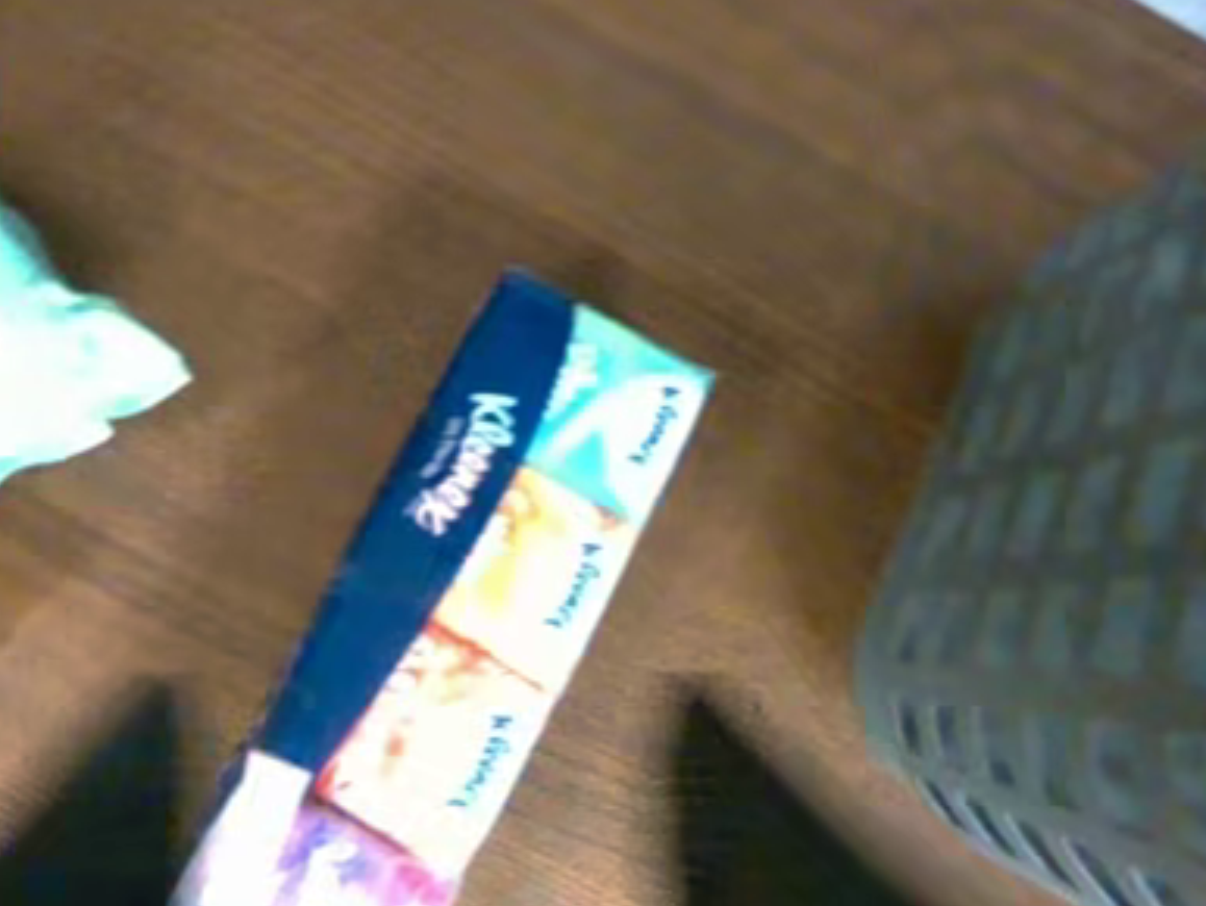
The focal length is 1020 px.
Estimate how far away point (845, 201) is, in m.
0.402
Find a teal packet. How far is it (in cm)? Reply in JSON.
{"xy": [32, 363], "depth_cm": 28.6}
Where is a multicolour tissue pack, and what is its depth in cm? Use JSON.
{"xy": [460, 607], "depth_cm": 28.5}
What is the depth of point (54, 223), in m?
0.345
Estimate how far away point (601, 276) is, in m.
0.376
